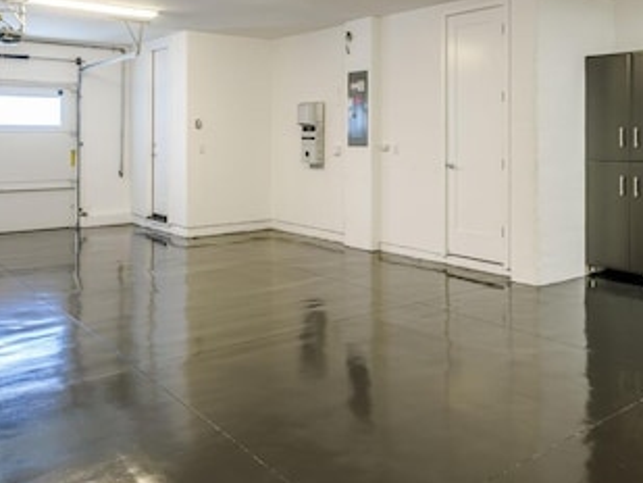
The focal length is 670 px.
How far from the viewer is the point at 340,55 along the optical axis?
8425 millimetres

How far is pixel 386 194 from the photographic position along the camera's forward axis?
794cm

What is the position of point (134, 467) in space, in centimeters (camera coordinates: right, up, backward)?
(-73, -89, -294)

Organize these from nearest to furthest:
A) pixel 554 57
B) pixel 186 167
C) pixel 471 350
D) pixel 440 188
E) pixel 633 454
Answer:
pixel 633 454 → pixel 471 350 → pixel 554 57 → pixel 440 188 → pixel 186 167

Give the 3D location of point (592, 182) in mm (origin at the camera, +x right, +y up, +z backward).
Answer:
(2631, 570, -6161)

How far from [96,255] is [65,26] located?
2.99 m

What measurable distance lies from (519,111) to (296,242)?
3.79 metres

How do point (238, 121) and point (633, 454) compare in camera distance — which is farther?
point (238, 121)

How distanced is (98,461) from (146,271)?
4.21 meters

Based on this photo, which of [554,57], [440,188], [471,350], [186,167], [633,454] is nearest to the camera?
[633,454]

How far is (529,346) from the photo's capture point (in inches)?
166

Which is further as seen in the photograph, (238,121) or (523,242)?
(238,121)

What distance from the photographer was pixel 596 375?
367cm

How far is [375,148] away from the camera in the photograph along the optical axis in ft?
25.9

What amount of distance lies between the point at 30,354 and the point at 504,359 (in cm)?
289

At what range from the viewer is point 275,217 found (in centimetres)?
1001

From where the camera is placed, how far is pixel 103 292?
6165mm

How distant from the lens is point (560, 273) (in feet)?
20.0

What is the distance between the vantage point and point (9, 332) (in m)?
5.03

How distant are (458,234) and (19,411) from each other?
449 centimetres

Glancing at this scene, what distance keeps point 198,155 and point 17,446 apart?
253 inches

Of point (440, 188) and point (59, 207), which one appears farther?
point (59, 207)

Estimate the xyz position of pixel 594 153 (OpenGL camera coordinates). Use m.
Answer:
(2.64, 0.85, -6.11)
